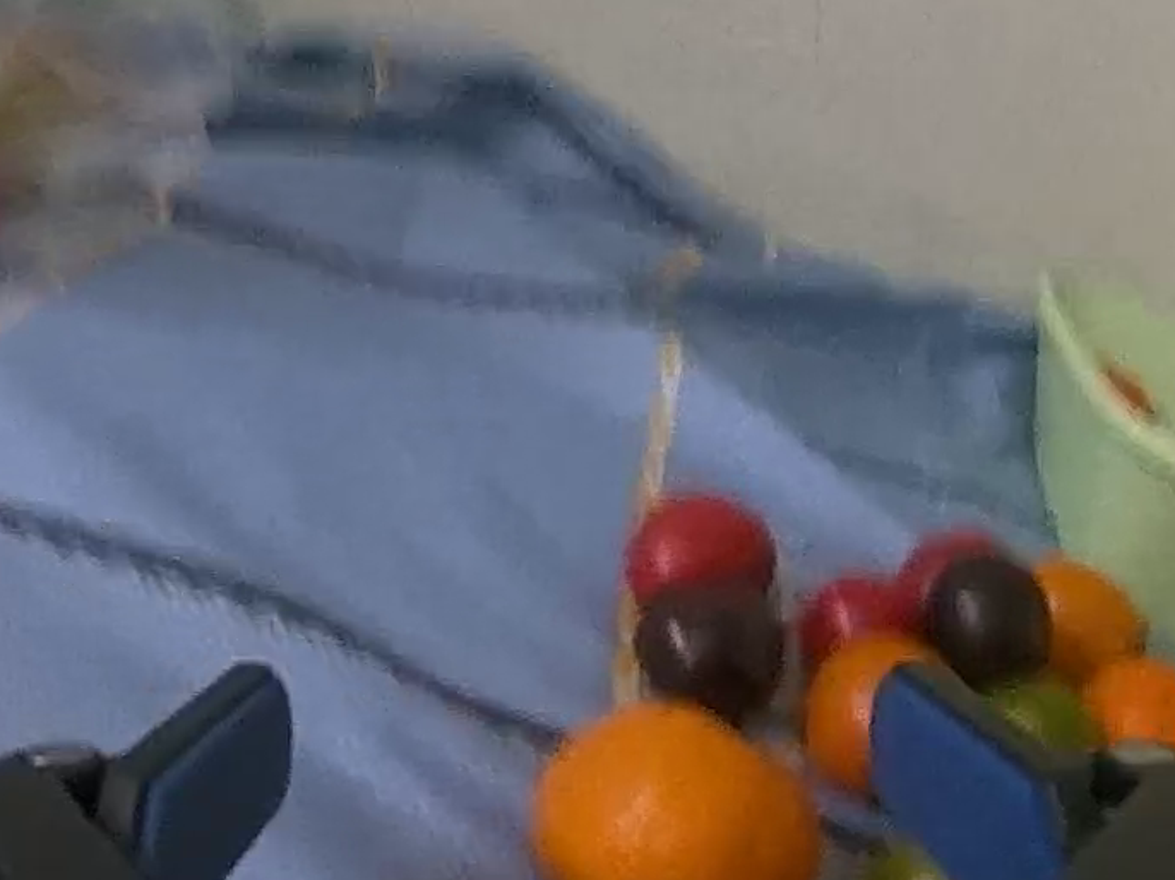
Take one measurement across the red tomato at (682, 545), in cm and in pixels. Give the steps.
True size ≈ 2.9 cm
Edge pixels: (626, 552), (771, 536)
Size in the image = √((771 − 626)² + (552 − 536)²) = 146 px
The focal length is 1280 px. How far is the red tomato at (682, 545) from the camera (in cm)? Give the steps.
Depth = focal length × true size / size in the image = 1280 × 2.9 / 146 = 25.4 cm
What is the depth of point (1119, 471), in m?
0.30
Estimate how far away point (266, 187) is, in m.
0.37
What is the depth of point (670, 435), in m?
0.32
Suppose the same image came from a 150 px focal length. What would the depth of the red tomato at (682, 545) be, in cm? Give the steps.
Depth = focal length × true size / size in the image = 150 × 2.9 / 146 = 3.0 cm
